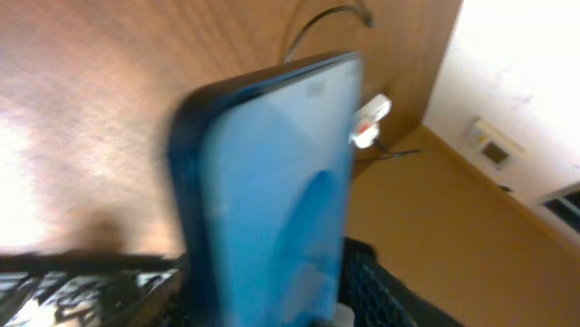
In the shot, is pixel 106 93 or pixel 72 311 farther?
pixel 72 311

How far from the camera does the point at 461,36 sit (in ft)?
1.914

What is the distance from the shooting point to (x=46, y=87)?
0.735 ft

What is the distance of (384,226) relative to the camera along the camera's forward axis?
88.7 cm

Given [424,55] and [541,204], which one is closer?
[424,55]

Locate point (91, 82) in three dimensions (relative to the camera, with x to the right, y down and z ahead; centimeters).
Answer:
(-16.5, -6.8, 24.2)

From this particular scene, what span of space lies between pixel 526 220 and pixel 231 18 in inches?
37.36

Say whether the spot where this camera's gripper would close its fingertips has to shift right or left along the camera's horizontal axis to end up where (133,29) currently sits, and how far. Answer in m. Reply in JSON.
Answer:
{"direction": "left", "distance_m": 0.124}

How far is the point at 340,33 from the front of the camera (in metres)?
0.389

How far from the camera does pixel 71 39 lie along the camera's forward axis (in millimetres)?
211

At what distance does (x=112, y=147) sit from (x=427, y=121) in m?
0.899

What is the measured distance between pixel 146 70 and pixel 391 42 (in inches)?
15.28

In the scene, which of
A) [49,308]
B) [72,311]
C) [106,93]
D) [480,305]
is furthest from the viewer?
[480,305]

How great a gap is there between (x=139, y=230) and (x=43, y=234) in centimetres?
12.2

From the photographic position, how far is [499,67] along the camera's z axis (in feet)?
1.824

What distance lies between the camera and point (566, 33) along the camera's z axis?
420mm

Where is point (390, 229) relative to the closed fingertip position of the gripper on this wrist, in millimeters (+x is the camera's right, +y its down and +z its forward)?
(299, 161, 786)

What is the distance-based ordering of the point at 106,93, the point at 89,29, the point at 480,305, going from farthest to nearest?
the point at 480,305 > the point at 106,93 > the point at 89,29

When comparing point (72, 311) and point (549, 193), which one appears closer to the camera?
point (72, 311)

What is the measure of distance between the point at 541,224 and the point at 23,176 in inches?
43.12

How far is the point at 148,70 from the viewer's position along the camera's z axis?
264 mm

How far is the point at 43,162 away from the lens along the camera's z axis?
0.267m

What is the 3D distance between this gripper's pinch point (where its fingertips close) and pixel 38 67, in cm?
24.0

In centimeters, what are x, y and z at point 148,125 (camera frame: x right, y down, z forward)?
(-15.0, -4.0, 30.9)

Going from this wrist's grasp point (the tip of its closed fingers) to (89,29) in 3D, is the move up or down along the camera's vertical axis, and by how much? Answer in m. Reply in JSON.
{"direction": "up", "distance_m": 0.132}

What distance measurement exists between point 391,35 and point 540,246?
74.2 cm

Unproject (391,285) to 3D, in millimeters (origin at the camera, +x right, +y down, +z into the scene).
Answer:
(24, 29, 70)
